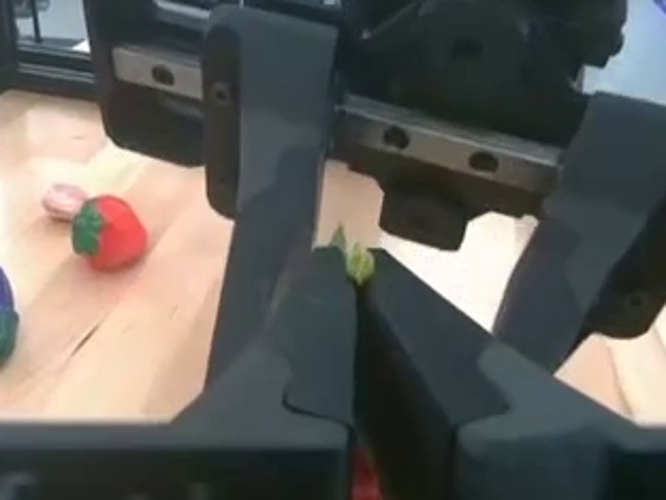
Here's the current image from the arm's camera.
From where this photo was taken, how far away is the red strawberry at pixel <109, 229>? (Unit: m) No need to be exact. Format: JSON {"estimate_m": 0.42}
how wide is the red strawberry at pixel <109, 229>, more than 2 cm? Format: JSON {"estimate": true}
